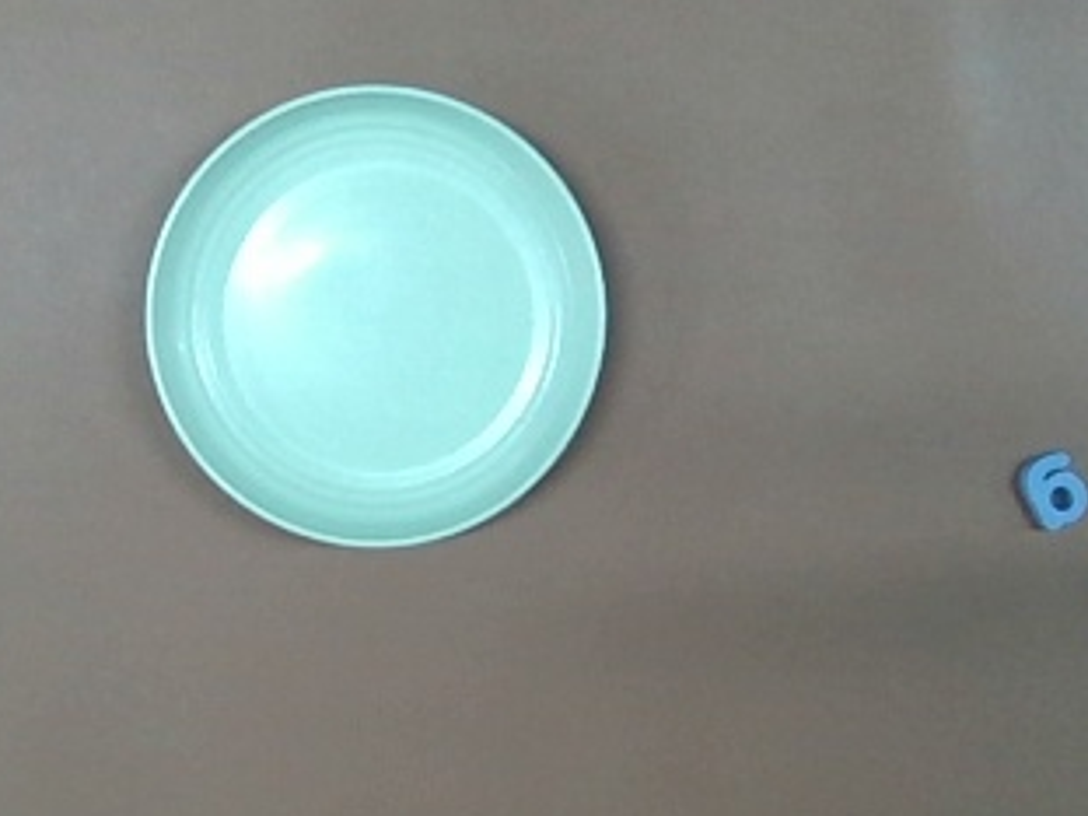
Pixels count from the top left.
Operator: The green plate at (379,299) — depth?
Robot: It's about 61.0 cm away.
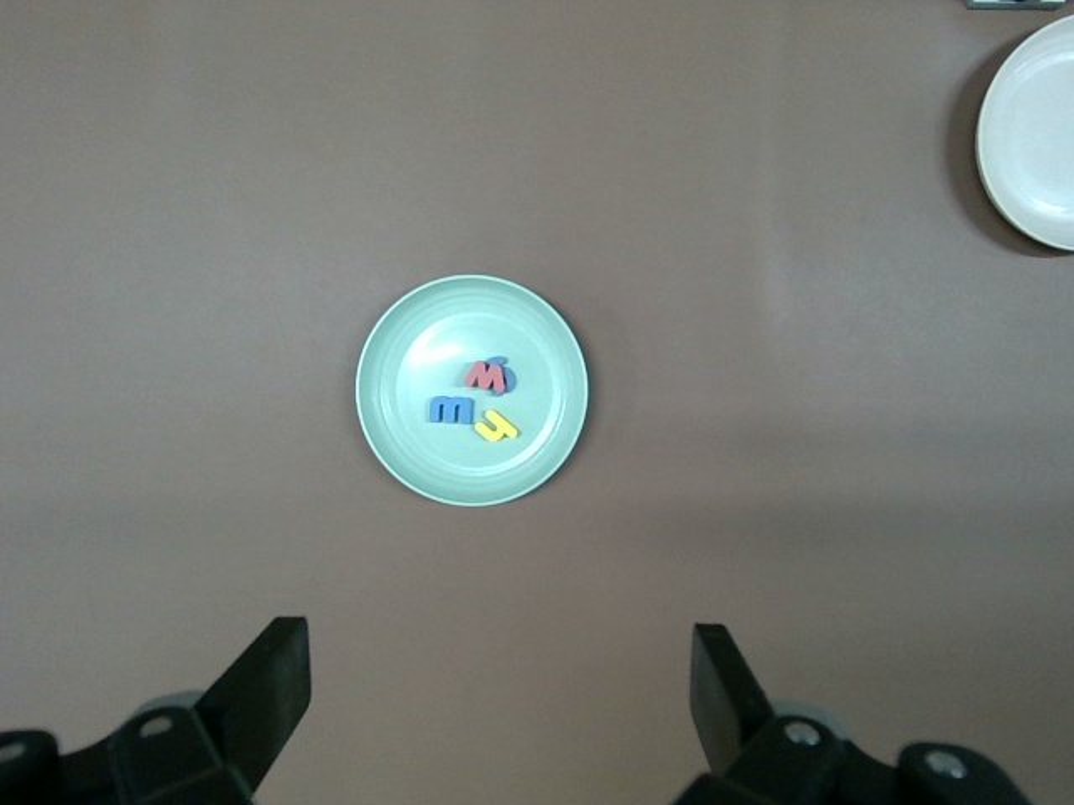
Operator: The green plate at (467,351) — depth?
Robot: It's about 58.0 cm away.
